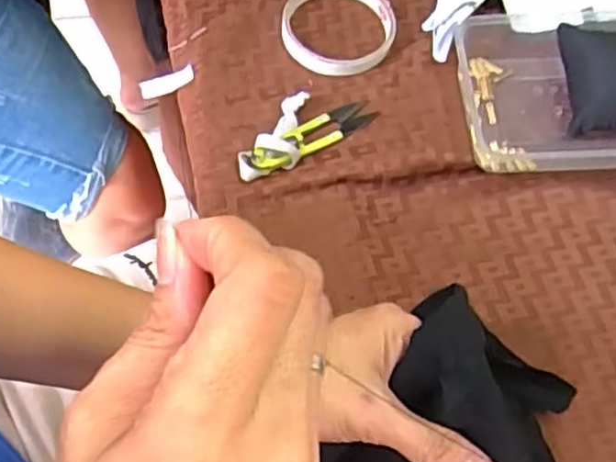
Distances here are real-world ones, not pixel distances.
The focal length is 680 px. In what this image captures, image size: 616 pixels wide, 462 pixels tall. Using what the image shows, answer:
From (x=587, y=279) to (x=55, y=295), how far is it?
1.163ft

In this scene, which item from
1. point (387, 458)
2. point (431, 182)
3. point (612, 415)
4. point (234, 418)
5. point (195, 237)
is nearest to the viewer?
point (234, 418)

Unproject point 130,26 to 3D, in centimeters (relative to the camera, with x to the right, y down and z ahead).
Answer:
(-27.5, -31.1, 103.8)

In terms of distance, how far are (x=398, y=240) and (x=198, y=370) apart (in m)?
0.341

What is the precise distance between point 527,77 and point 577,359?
21.3 centimetres

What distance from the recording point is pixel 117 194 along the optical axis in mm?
710

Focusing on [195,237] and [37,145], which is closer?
[195,237]

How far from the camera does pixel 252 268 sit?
0.528 feet

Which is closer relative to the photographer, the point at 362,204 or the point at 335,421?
the point at 335,421

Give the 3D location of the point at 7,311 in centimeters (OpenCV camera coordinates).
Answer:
(-14.8, 4.0, 31.7)

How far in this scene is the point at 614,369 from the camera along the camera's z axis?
1.521 ft

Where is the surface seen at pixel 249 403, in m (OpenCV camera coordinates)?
(-0.014, 0.041, 0.157)

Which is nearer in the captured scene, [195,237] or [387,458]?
[195,237]

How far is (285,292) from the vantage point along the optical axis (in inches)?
6.36

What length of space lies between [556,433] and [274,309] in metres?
0.341

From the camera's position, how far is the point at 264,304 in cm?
15.9

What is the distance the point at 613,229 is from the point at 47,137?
508 mm

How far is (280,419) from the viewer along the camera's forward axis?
0.164 meters

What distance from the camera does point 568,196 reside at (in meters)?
0.512

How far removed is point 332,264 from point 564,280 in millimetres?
160

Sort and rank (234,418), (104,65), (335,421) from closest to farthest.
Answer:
1. (234,418)
2. (335,421)
3. (104,65)

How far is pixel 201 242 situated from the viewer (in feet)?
0.592

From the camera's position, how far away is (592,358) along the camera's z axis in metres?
0.465
